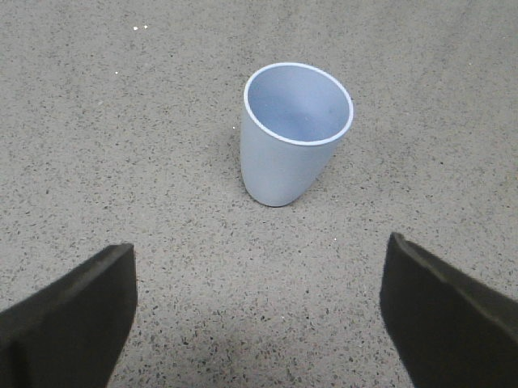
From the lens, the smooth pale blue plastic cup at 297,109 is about 13 inches away.
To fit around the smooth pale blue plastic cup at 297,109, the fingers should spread 3 inches.
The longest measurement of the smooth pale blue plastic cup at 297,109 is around 4 inches.
